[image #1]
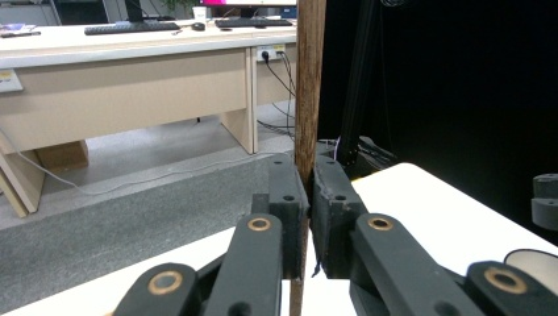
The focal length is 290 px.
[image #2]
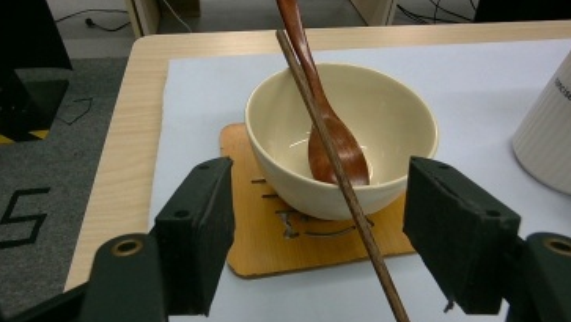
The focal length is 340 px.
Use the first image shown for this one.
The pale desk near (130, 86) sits 131 cm from the camera.
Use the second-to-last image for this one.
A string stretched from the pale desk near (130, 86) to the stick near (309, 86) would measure 144 cm.
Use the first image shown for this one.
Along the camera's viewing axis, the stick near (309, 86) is 9 cm out.
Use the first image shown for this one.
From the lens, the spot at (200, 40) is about 135 cm away.
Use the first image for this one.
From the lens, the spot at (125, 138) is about 201 cm away.
